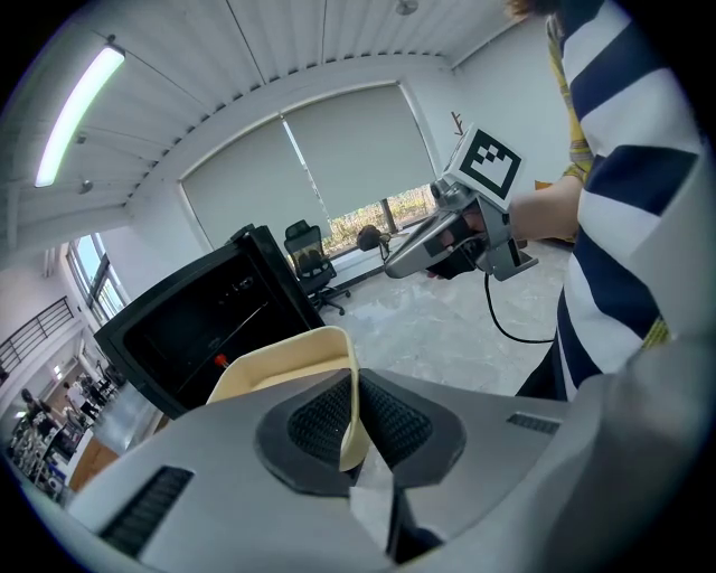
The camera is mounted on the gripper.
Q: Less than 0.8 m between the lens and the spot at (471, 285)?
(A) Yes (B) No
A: (B)
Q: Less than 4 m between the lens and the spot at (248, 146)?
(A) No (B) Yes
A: (B)
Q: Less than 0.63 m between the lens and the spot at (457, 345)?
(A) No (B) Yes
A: (A)
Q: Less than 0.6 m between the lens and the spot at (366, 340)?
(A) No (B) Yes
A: (A)
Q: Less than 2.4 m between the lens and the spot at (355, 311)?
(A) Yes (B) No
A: (A)
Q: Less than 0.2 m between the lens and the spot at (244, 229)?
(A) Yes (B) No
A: (B)
